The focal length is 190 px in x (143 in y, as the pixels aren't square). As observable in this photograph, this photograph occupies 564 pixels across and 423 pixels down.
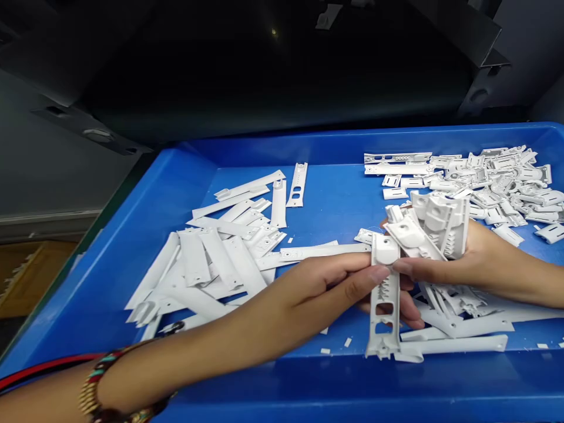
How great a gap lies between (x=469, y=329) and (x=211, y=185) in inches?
17.06

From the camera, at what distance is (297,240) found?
278 millimetres

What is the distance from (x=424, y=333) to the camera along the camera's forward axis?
0.501ft

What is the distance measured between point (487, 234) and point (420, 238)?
0.175 feet

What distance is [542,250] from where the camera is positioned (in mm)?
133

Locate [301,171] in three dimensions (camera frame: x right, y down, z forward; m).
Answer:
(0.032, -0.089, 0.337)

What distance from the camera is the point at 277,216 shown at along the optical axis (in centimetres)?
30.8

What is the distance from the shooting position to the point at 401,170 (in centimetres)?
25.5

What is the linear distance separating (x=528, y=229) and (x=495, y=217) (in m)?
0.053

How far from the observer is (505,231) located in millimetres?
152

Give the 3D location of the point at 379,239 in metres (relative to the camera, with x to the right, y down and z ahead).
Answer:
(0.060, 0.025, 0.114)

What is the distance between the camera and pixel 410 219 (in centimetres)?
9.8

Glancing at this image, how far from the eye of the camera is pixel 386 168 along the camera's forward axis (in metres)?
0.264

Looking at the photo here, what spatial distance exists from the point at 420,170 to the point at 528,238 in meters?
0.195

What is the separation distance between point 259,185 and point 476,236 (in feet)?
1.019

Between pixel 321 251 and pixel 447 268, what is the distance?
0.156m

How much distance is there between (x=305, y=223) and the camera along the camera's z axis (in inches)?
11.29

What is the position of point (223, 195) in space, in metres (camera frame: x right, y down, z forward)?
(-0.082, -0.032, 0.362)
